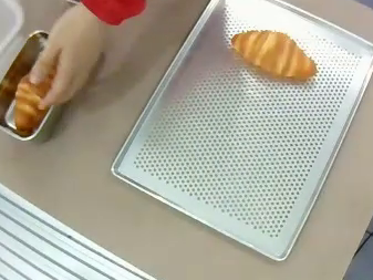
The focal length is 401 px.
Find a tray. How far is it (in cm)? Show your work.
Pixel: (237, 154)
Edges: (166, 70), (334, 157)
Apparent size = sqrt((334 - 166)**2 + (157 - 70)**2) = 189 px
Physical size ~ 31.1 cm
Depth = focal length * physical size / apparent size = 401 * 31.1 / 189 = 66.0 cm
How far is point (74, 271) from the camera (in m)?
0.754
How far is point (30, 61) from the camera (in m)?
0.658
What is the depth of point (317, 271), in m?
0.591
